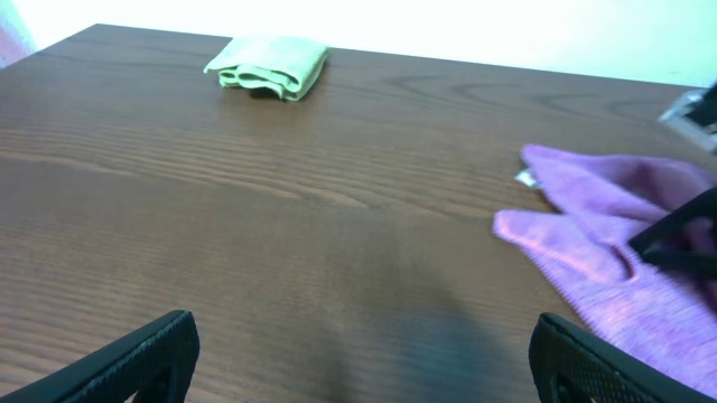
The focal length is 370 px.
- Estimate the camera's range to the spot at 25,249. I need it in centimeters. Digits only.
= 27.5
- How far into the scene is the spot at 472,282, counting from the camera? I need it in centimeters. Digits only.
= 27.3
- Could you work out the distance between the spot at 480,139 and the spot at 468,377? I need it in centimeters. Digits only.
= 26.9
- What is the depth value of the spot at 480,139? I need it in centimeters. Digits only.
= 41.1
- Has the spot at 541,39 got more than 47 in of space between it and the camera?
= No.
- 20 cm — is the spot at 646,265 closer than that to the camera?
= No.
